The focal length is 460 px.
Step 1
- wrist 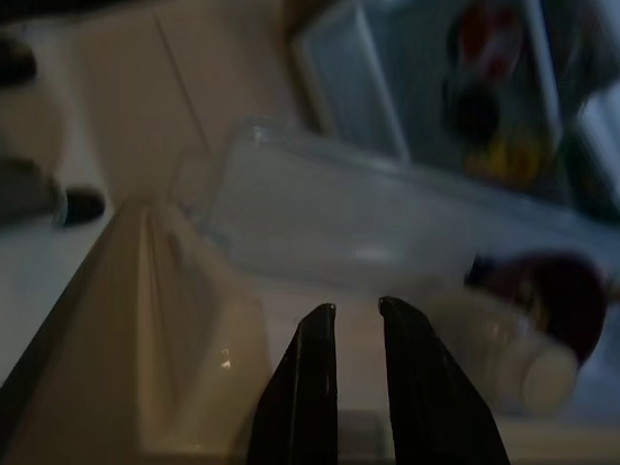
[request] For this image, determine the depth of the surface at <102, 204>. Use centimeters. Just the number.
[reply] 86.5
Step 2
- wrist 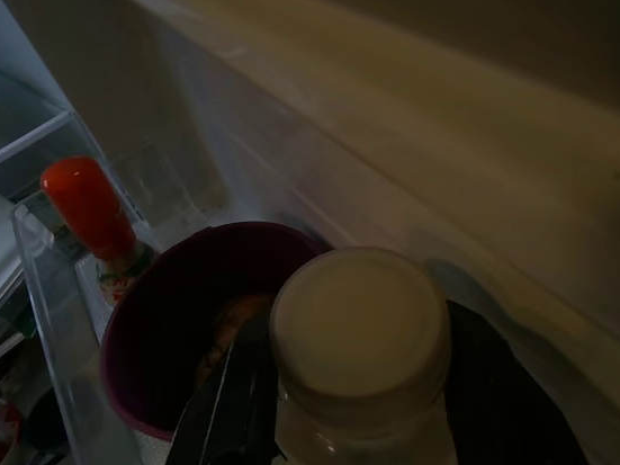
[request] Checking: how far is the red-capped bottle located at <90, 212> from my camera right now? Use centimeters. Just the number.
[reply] 24.2
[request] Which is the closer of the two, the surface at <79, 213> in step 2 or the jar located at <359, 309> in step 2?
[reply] jar located at <359, 309> in step 2
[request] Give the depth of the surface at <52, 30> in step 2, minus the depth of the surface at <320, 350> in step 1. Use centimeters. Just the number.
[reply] 15.3
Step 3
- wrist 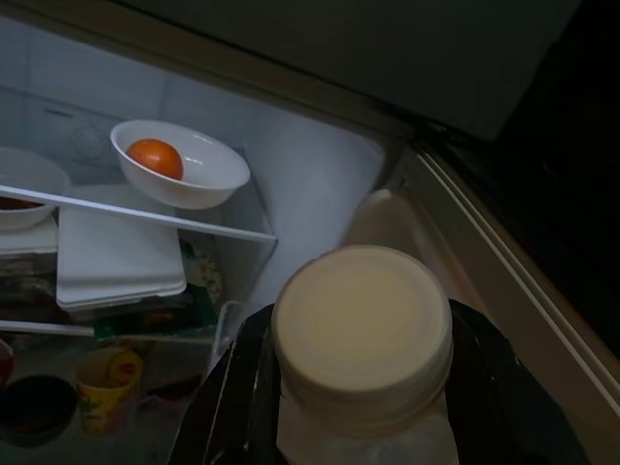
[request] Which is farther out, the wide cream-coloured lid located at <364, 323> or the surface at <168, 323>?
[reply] surface at <168, 323>
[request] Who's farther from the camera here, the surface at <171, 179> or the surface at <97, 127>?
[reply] surface at <97, 127>
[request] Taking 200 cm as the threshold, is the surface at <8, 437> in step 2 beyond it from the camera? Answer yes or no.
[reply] No.
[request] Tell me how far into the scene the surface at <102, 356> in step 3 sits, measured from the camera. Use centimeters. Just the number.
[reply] 69.5
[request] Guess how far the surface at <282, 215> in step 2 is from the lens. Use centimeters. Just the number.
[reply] 26.6
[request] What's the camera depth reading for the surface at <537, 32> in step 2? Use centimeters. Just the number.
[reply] 7.4
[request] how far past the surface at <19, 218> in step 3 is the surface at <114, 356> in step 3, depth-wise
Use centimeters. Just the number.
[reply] 14.9
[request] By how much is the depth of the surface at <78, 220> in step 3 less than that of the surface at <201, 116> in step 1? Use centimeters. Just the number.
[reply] 31.4
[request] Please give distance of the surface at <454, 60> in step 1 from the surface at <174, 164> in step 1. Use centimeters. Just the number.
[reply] 54.9
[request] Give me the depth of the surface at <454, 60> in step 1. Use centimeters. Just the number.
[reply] 78.0
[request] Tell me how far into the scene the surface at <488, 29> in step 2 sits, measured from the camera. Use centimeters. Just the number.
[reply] 8.0
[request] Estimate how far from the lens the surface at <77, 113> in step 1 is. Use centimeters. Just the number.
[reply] 84.1
